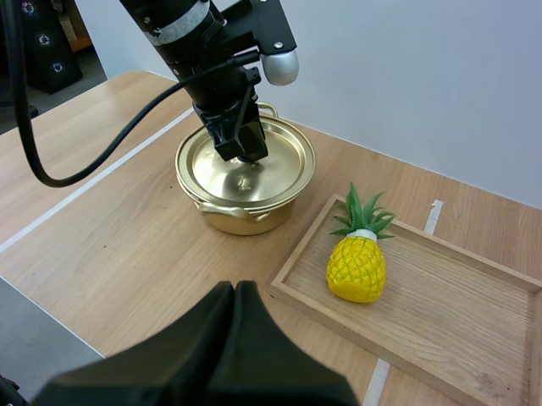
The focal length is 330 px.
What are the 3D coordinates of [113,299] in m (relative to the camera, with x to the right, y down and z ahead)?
(-0.177, 0.102, 0.356)

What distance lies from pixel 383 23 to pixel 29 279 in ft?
1.713

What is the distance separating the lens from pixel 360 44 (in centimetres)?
44.1

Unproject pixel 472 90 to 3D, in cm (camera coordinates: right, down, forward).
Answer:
(24.8, -14.4, 40.6)

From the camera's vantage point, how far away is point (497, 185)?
1.534ft

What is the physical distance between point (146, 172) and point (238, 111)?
0.820 ft

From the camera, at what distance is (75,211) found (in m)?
0.439

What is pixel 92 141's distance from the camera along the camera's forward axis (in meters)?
0.539

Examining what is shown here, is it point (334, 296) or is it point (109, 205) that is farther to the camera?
point (109, 205)

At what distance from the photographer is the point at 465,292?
1.184ft

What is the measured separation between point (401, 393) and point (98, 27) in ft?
2.745

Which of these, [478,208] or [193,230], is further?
[478,208]

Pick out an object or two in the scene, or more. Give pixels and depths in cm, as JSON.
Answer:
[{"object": "pineapple", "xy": [356, 267], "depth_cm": 31.4}, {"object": "pot", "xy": [240, 216], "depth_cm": 34.0}]

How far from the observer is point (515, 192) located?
18.08 inches

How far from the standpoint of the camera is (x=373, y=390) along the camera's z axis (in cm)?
30.0

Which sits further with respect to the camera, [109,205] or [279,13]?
[109,205]

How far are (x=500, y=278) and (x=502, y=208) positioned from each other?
5.20 inches

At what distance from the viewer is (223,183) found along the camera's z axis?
37.5 centimetres
